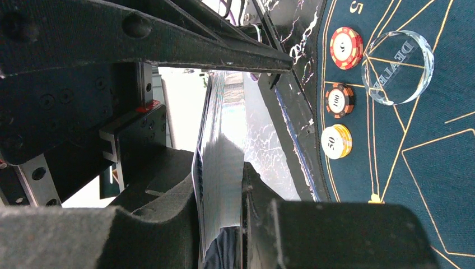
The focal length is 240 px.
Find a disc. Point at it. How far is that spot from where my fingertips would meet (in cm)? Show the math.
Where the fingertips would meet: pixel (225, 165), depth ≈ 14.9 cm
Disc: pixel (340, 95), depth ≈ 27.6 cm
Ahead = object depth - fingertip depth = 27.6 - 14.9 = 12.7 cm
Right of the fingertips ≈ 12.5 cm
Down from the fingertips ≈ -6.5 cm
Distance = sqrt(ahead^2 + right^2 + down^2) = sqrt(12.7^2 + 12.5^2 + (-6.5)^2) = 19.0 cm
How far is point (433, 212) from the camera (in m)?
0.202
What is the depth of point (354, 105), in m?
0.272
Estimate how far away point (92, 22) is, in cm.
7.7
